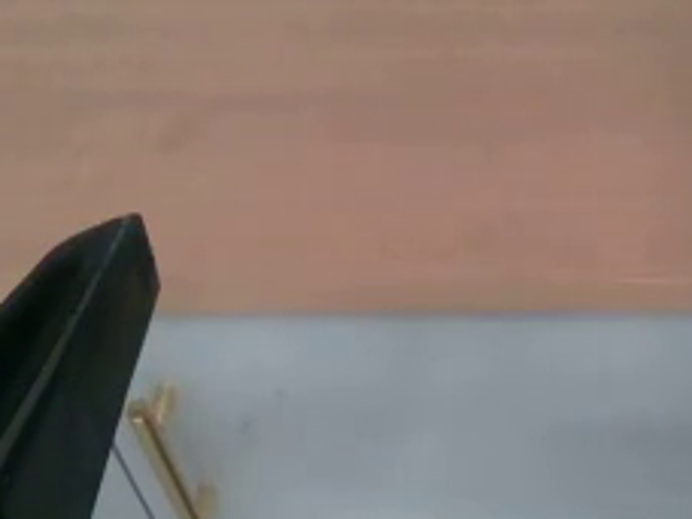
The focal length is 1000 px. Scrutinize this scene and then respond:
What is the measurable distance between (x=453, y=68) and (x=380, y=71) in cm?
3.4

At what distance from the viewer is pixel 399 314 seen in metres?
0.365

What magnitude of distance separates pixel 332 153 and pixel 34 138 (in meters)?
0.133

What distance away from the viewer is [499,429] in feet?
1.455

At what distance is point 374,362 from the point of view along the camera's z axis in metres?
0.398

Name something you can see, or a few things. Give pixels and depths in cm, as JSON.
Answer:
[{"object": "brass handle", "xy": [177, 481], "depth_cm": 48.7}]

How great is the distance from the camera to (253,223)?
400mm

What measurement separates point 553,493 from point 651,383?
12.6 cm

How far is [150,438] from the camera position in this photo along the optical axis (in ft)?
1.474

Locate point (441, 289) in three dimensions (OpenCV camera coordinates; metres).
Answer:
(0.037, 0.011, 0.369)

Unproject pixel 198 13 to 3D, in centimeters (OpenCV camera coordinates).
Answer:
(-7.2, -12.3, 50.2)

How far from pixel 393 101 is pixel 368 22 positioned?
6.3 cm

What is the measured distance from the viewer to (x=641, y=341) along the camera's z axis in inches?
14.62

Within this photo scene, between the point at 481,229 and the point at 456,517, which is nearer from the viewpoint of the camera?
the point at 481,229

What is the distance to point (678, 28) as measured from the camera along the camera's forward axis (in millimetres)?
465

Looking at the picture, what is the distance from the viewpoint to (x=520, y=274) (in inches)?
14.58

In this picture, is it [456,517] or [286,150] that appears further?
[456,517]
